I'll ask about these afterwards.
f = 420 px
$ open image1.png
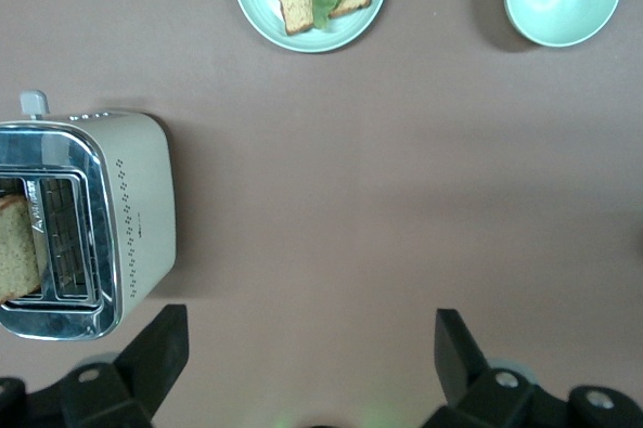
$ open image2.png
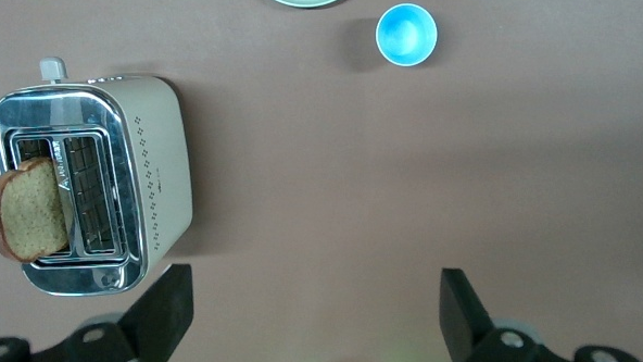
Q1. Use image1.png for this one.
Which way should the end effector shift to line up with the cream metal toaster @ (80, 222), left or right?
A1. left

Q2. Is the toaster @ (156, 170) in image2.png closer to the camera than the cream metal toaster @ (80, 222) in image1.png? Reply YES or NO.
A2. NO

